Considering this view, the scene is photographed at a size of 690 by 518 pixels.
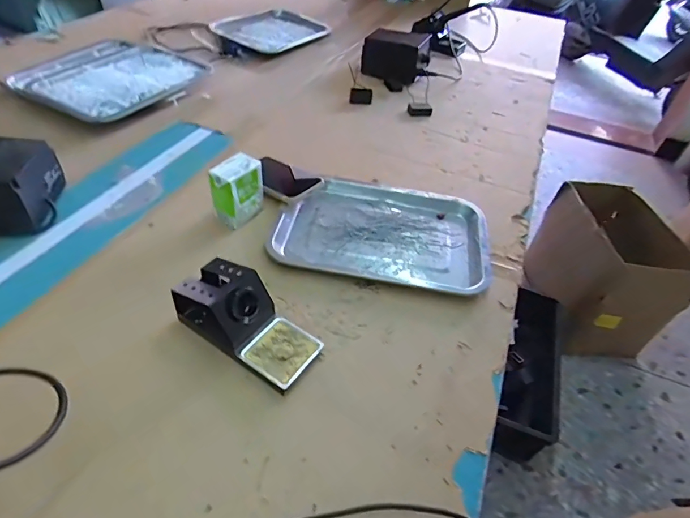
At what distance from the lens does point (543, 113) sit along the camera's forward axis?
0.951m

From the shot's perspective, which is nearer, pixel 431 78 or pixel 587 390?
pixel 431 78

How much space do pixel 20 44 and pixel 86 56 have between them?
191 millimetres

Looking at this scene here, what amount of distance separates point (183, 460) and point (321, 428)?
13.3 centimetres

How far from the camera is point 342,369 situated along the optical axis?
49.4 cm

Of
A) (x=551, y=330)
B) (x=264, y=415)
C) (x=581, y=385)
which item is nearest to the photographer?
(x=264, y=415)

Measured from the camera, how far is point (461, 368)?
50.3 cm

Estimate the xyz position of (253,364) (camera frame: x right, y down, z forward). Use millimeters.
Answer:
(-97, 113, 465)

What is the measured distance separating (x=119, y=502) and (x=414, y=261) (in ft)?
1.417

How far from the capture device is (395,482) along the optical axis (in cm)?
40.7

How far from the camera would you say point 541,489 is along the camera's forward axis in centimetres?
114.6

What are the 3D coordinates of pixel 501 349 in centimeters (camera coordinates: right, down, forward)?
(19.1, 11.0, 52.8)

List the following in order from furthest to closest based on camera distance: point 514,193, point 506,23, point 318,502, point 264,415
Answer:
point 506,23 → point 514,193 → point 264,415 → point 318,502

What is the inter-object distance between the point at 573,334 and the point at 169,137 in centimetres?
136.4

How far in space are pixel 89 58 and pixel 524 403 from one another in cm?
142.4

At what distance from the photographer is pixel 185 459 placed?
16.12 inches

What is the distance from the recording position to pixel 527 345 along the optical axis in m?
1.285

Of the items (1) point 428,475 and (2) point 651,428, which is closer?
(1) point 428,475

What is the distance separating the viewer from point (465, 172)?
79.8 cm

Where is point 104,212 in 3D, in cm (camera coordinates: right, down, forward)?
(-34.9, -6.8, 63.5)

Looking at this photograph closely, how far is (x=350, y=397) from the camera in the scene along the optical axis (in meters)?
0.476

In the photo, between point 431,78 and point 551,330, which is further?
point 551,330

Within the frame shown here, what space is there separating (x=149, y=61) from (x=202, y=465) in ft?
2.814
